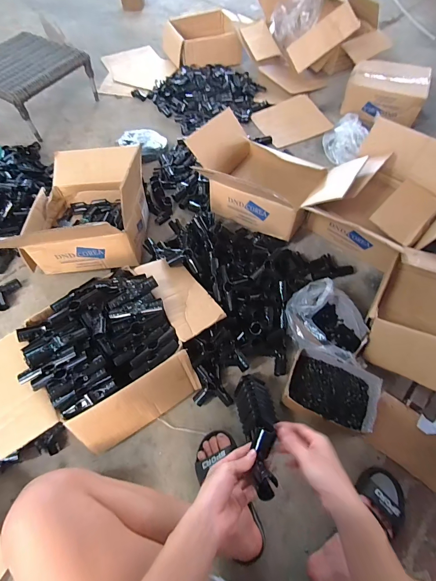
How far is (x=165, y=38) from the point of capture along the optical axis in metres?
1.677

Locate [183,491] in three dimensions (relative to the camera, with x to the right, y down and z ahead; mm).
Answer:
(-79, 463, 707)

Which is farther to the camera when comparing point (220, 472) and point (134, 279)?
point (134, 279)

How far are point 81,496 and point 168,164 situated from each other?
115.3cm

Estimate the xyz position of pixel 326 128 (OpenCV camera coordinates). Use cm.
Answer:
(51.3, -76.7, 144.9)

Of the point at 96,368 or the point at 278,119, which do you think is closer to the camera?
the point at 96,368

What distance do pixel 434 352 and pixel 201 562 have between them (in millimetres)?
668

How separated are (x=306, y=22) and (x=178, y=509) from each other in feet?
7.198

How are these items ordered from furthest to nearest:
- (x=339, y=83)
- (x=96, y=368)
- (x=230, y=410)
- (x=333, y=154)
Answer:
(x=339, y=83), (x=333, y=154), (x=230, y=410), (x=96, y=368)

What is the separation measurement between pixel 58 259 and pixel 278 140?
110.8 centimetres

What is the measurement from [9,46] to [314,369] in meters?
1.858

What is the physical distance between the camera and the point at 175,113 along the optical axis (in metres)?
1.462

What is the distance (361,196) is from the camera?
1.070m

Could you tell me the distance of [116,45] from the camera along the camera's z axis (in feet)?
5.997

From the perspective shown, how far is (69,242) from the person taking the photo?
34.66 inches

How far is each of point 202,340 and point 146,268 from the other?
262mm

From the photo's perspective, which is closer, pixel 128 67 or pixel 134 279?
pixel 134 279

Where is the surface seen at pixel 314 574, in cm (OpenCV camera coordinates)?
(18.3, 54.0, 58.1)

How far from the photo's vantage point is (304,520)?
68.5 centimetres

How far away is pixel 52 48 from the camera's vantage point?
1359 millimetres

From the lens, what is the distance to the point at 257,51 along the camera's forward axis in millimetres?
1712

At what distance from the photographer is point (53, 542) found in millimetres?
410

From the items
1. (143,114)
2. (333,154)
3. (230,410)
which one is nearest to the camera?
(230,410)
